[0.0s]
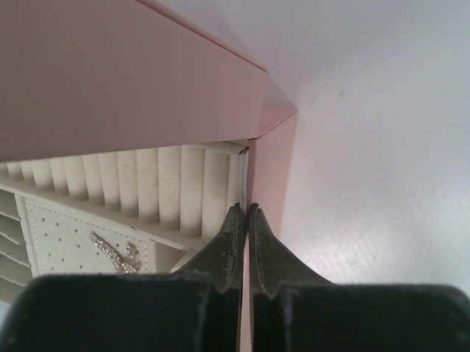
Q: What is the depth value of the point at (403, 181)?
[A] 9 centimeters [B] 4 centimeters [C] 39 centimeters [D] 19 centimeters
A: [D]
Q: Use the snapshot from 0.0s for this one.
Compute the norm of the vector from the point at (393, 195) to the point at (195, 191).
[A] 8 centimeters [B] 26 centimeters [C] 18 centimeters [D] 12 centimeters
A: [D]
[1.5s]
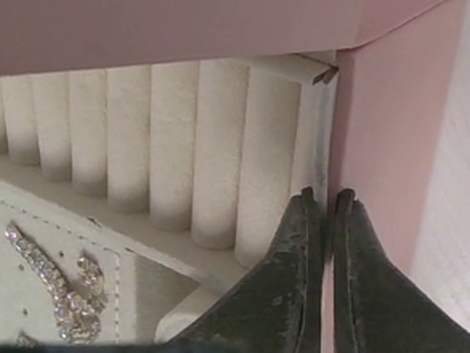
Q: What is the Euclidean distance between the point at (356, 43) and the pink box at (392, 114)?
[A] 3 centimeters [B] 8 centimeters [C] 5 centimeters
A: [A]
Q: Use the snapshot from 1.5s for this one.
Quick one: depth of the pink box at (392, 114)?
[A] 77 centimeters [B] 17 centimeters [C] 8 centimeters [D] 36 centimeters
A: [B]
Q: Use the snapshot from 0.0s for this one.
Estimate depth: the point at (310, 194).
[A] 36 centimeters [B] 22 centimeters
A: [B]
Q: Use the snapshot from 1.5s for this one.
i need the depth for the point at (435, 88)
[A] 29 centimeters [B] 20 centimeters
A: [B]
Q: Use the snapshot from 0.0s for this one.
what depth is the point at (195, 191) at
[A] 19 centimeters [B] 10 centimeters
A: [A]
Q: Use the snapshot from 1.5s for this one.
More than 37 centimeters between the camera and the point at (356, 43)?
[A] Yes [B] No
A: [B]
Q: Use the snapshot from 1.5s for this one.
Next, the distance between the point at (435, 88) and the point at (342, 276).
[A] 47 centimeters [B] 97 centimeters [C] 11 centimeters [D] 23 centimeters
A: [C]
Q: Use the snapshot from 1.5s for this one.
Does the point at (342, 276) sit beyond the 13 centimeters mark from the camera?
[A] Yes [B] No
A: [B]
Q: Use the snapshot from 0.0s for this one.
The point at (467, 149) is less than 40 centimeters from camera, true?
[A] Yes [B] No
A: [A]
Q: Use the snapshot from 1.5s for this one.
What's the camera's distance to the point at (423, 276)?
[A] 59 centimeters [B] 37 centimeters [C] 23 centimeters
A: [C]
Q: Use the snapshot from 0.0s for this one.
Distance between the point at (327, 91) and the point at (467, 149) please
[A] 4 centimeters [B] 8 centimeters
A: [B]
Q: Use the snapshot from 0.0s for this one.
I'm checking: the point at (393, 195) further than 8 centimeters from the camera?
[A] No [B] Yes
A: [B]
